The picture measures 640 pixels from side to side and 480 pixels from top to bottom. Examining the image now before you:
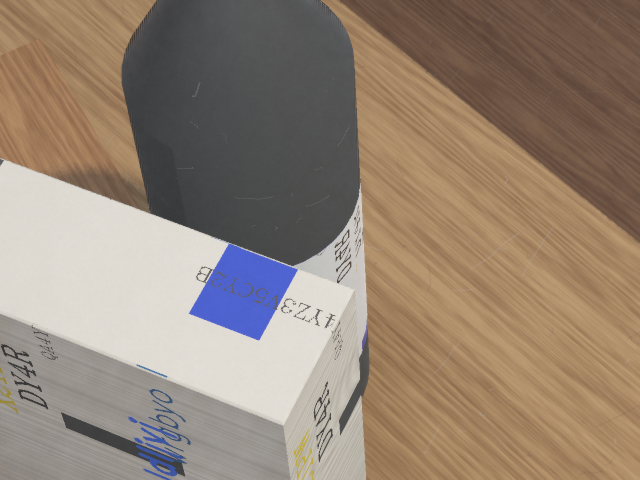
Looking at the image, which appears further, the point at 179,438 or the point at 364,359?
the point at 364,359

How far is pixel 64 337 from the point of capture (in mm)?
580

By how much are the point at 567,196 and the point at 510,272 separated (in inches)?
2.14

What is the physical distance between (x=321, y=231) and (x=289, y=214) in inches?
1.04

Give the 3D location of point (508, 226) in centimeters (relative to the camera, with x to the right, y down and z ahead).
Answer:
(9.5, -0.7, 93.9)

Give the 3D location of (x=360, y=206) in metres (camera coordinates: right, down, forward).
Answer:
(0.017, -0.014, 0.774)

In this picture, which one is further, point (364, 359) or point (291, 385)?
point (364, 359)

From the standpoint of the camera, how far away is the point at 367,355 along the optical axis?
34.50 inches

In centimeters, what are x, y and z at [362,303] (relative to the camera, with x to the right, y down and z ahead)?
(1.9, 2.8, 82.8)

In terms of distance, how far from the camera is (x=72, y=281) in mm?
590

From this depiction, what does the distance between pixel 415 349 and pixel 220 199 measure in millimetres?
228

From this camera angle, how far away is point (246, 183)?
692 millimetres

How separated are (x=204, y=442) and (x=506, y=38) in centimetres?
129.7

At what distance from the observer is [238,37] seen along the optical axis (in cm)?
65.7

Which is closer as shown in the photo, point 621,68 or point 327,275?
point 327,275

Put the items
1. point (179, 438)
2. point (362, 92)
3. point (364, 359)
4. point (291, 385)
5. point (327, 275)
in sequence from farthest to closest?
point (362, 92) → point (364, 359) → point (327, 275) → point (179, 438) → point (291, 385)

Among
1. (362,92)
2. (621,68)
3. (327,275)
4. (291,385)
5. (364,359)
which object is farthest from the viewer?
(621,68)

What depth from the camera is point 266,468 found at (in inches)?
23.31

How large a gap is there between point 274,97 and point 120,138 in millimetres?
321

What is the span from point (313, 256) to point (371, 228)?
19.6 cm

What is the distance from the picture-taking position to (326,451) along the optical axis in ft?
2.045

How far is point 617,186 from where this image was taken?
1.746 meters

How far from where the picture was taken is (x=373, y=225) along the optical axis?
943mm
